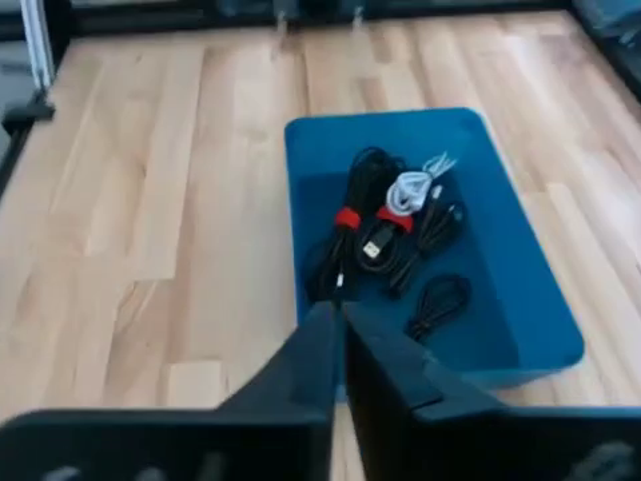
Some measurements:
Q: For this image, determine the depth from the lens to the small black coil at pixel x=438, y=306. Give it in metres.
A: about 0.375 m
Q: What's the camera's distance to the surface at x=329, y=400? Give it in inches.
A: about 2.4 in
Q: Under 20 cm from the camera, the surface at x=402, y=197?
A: no
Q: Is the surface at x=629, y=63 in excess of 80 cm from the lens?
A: no
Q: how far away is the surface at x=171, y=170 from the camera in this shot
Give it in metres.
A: about 0.467 m
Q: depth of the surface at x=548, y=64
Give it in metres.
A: about 0.574 m
